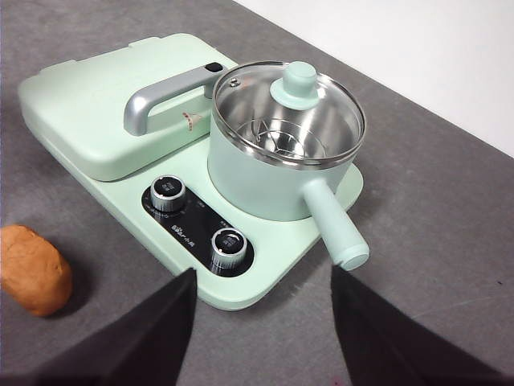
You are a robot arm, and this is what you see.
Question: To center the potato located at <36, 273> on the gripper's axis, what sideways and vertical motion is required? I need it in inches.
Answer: The in-plane displacement from the gripper axis to the potato located at <36, 273> amounts to 7.5 in left and 4.0 in down.

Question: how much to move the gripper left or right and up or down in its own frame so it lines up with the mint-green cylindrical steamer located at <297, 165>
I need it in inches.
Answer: The in-plane displacement from the gripper axis to the mint-green cylindrical steamer located at <297, 165> amounts to 1.2 in right and 0.8 in down.

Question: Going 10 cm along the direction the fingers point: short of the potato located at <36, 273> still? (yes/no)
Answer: Yes

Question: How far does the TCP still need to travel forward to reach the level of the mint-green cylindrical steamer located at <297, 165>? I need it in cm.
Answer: Estimated 20.2 cm.

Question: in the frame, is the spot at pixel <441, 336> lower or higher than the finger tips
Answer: The spot at pixel <441, 336> is lower in the frame.

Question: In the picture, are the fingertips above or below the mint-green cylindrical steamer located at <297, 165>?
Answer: The fingertips appear below the mint-green cylindrical steamer located at <297, 165> in the picture.

